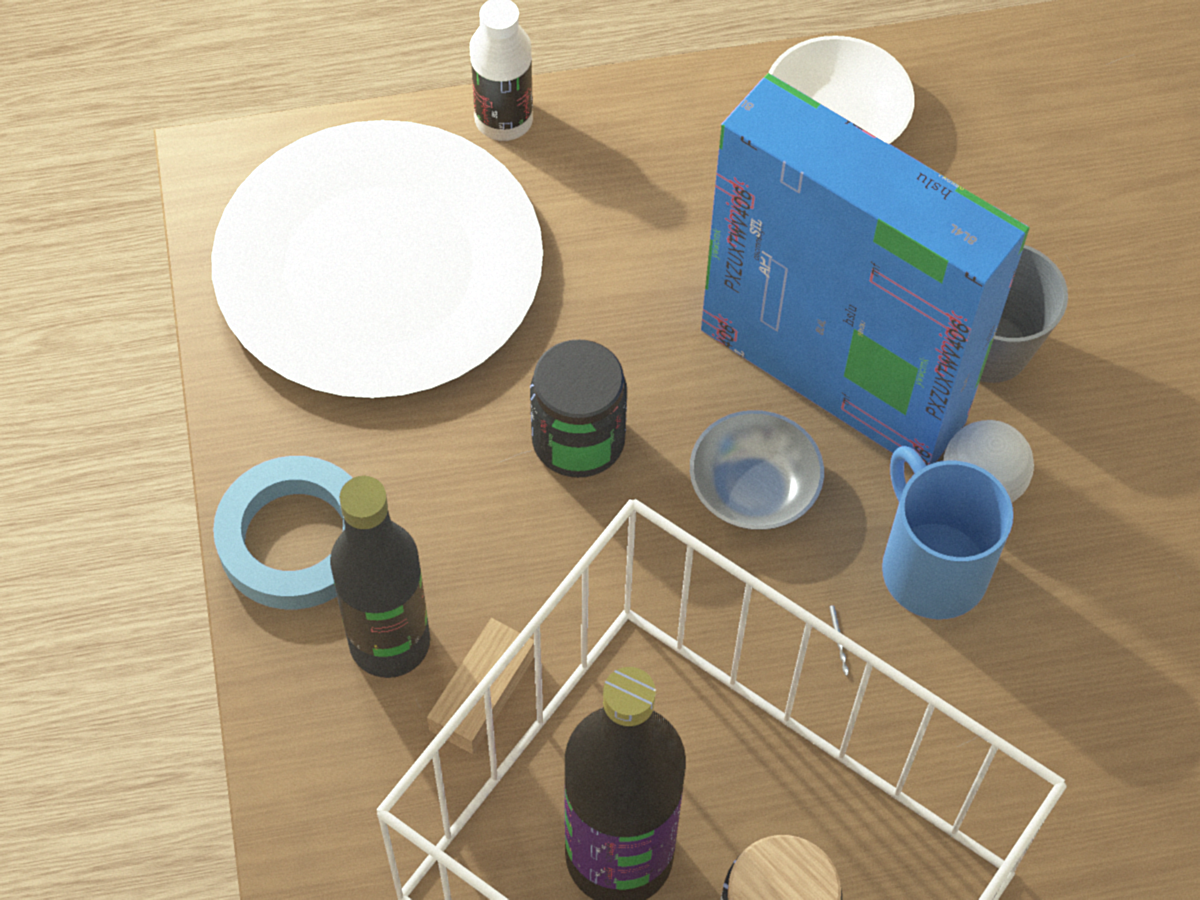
Query: Would you say the mug seen at (949,526) is wider than 0.04 metres?
Result: Yes.
Query: How far from the camera would you say the mug seen at (949,526) is? A rough figure will do. Reply in plain English.
Result: The distance between the camera and the mug seen at (949,526) comes out to 1.6 metres.
